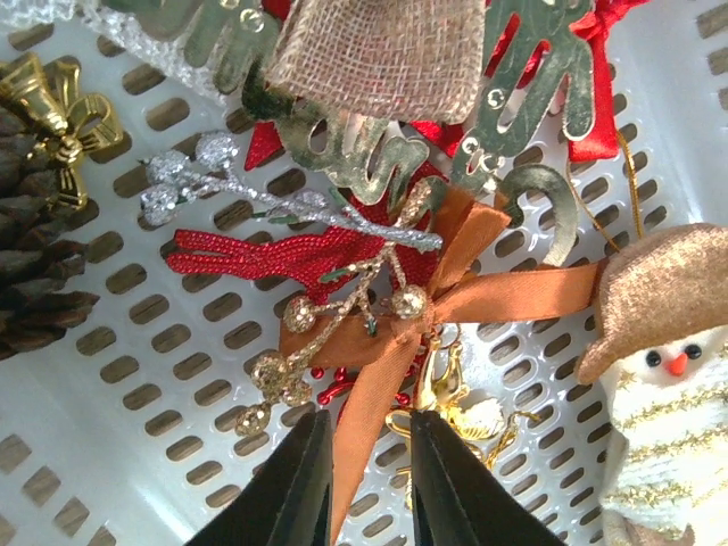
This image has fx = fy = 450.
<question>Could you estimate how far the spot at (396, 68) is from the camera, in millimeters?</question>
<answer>90 millimeters, roughly.</answer>
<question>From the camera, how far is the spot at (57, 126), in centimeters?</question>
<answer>10.1 centimeters, roughly.</answer>
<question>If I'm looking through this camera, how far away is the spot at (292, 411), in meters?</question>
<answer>Approximately 0.130 meters.</answer>
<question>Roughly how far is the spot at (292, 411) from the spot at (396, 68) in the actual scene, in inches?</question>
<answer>It comes to 3.7 inches.</answer>
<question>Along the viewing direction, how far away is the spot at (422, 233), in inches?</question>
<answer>4.3 inches or so.</answer>
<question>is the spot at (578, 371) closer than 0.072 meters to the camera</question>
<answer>nope</answer>
